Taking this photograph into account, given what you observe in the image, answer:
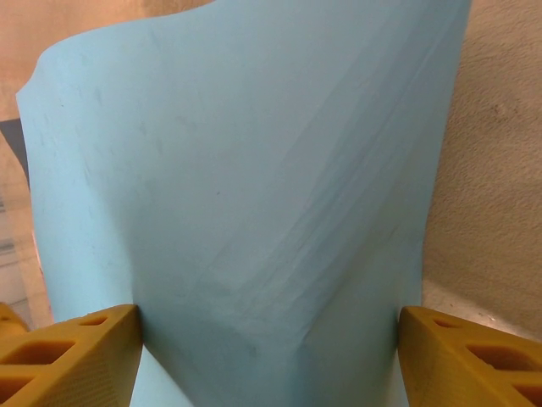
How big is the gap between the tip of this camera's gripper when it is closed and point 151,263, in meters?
0.038

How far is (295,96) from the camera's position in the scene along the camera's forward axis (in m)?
0.087

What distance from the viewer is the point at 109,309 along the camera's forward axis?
0.288ft

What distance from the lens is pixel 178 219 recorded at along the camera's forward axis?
91 millimetres

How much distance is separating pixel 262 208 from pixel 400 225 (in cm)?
4.2

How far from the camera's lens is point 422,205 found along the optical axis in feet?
0.330

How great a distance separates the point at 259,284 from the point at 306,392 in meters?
0.027

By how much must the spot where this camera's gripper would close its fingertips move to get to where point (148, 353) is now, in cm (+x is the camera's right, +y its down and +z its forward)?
(-3.7, 1.2, 0.6)

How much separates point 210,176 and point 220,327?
39 mm

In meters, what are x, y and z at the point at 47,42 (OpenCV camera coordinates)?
(-0.185, -0.132, 0.275)

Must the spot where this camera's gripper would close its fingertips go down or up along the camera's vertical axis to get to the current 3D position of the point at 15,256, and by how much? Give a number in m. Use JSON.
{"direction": "down", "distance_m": 0.061}

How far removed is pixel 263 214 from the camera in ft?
0.270

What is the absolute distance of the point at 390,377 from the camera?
0.094 m

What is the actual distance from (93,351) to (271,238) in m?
0.045

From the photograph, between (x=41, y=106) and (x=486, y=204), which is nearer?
(x=486, y=204)

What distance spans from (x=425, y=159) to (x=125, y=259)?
0.094 metres

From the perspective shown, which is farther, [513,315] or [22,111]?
[22,111]

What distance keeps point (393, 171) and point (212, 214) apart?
0.050m

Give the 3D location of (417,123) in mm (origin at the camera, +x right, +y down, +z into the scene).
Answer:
(40, -21, 90)

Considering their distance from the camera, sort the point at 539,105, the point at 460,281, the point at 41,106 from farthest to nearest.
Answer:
the point at 41,106
the point at 460,281
the point at 539,105

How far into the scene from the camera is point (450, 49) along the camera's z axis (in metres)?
0.087

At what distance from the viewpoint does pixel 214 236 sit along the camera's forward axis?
0.282ft

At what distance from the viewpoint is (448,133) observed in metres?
0.095

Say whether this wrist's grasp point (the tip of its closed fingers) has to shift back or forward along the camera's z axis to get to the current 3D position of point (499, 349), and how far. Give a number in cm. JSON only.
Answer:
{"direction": "back", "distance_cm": 2.3}

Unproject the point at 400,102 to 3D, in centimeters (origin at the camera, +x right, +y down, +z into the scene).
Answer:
(3.4, -2.6, 8.7)

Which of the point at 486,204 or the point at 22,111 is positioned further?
the point at 22,111

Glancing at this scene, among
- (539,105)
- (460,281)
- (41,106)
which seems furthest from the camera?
(41,106)
